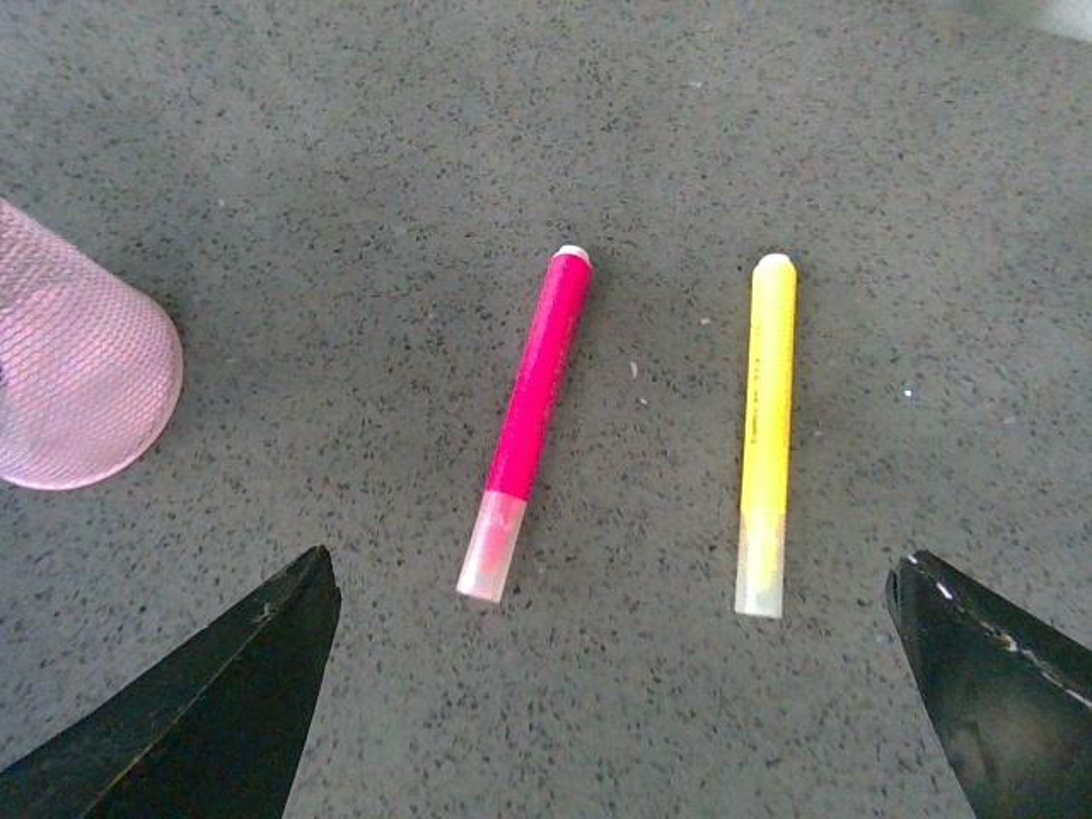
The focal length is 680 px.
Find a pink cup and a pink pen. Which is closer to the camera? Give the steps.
Pink cup: at (89, 348), depth: about 19.9 cm
Pink pen: at (567, 282), depth: about 24.9 cm
Depths: 19.9 < 24.9
Closer to the camera: pink cup
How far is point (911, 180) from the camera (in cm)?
27.3
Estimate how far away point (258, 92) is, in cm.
28.8
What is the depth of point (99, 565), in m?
0.236
